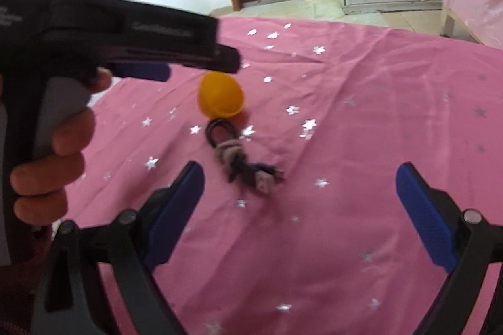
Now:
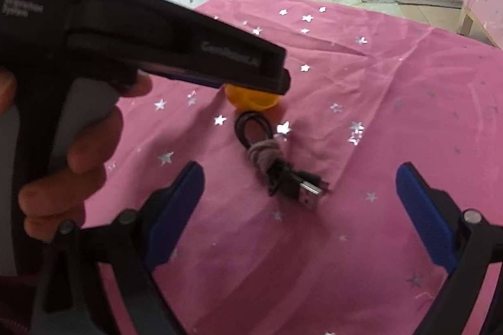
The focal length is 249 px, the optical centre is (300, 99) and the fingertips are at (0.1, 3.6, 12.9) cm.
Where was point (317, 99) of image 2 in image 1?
[277, 104]
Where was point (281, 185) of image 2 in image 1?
[243, 176]
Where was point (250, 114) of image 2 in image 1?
[217, 120]
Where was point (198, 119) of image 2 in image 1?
[178, 131]
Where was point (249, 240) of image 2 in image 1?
[217, 224]
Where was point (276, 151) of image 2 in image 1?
[238, 148]
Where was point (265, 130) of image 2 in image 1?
[230, 132]
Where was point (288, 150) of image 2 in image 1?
[250, 148]
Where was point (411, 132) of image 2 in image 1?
[362, 124]
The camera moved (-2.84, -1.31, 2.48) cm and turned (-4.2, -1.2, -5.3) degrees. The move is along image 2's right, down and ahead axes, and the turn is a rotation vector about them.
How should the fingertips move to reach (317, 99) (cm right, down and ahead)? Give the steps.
Same point in image 1: (277, 104)
Lens distortion: small
Without the rotation = (277, 104) rotated by (4.2, 1.2, 5.3) degrees = (283, 84)
Shift in x = 283 - 317 = -34 px
Pixels from centre = 283 - 300 = -17 px
Depth = (focal length * move right - pixels from centre * move ahead) / shift = (249 * (-2.84) - (-17) * 2.48) / (-34) = (-707.16 - (-42.16)) / (-34) = -665 / (-34) = 19.6 cm
Right of the camera = (x - centre x) * depth / focal length = (317 - 300) * 19.6 / 249 = 1.3 cm
Down from the camera = (y - centre y) * depth / focal length = (99 - 99) * 19.6 / 249 = 0.0 cm
Offset = (right, down, depth) - fingertips = (1.3, 0.0, 19.6) - (0.1, 3.6, 12.9) = (1.2, -3.6, 6.7) cm
Is that point where the fingertips would close? no
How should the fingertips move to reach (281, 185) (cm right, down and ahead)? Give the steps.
Same point in image 1: (243, 176)
Lens distortion: too large to triangulate
Estimated depth ≈ 13.4 cm
Right of the camera ≈ -1.0 cm
Down from the camera ≈ 4.8 cm
Offset = (right, down, depth) - fingertips = (-1.0, 4.8, 13.4) - (0.1, 3.6, 12.9) = (-1.1, 1.2, 0.5) cm
Is that point where the fingertips would close? maybe
